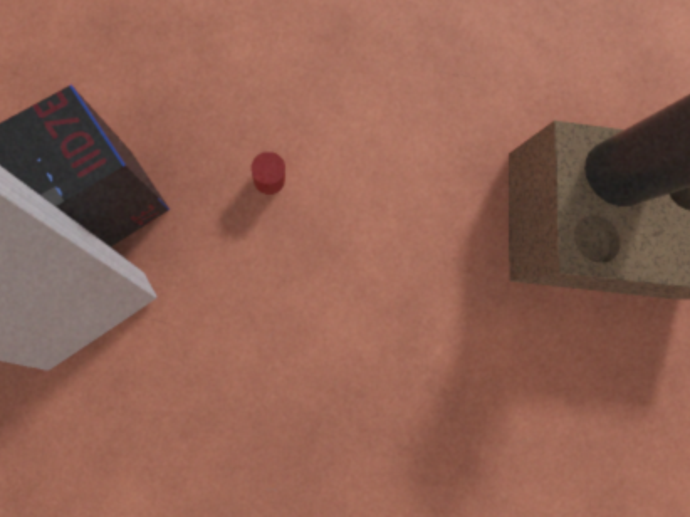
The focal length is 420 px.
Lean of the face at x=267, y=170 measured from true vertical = 90°
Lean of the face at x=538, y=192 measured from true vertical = 0°
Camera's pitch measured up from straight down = 12°
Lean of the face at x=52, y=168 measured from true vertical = 90°
